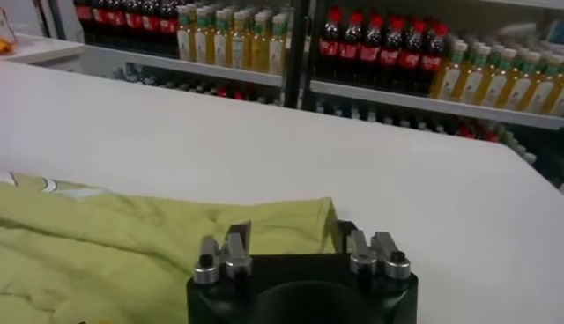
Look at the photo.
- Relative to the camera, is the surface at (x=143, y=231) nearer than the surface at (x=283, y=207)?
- Yes
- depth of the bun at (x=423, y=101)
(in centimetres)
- No bun in view, so I can't say.
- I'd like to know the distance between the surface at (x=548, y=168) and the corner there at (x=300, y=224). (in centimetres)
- Around 118.4 centimetres.
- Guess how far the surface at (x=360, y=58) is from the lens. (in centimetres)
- Its depth is about 103.2 centimetres.
